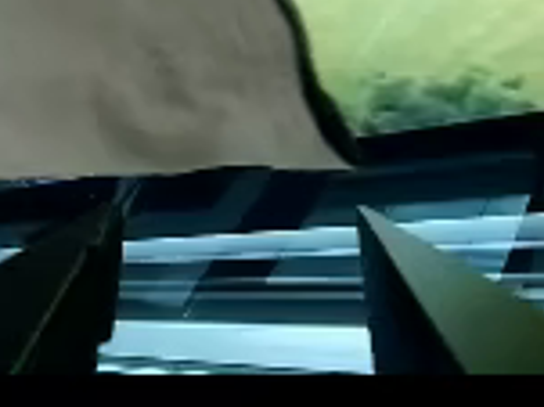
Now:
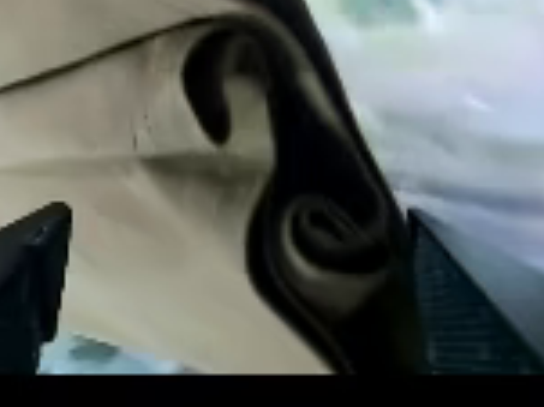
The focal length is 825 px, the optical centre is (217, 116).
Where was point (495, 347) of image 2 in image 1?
on the gripper
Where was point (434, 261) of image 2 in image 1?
on the gripper
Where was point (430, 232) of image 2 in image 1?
on the gripper
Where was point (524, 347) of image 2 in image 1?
on the gripper
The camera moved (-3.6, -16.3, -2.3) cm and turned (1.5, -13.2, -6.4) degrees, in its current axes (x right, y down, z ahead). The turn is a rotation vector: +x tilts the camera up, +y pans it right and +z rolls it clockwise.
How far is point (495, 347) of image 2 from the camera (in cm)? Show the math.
Match in image 1: it moves with the camera, so can't triangulate
Depth by eye ≈ 12.5 cm
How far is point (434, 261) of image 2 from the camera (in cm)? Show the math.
Match in image 1: it moves with the camera, so can't triangulate
Depth by eye ≈ 14.9 cm
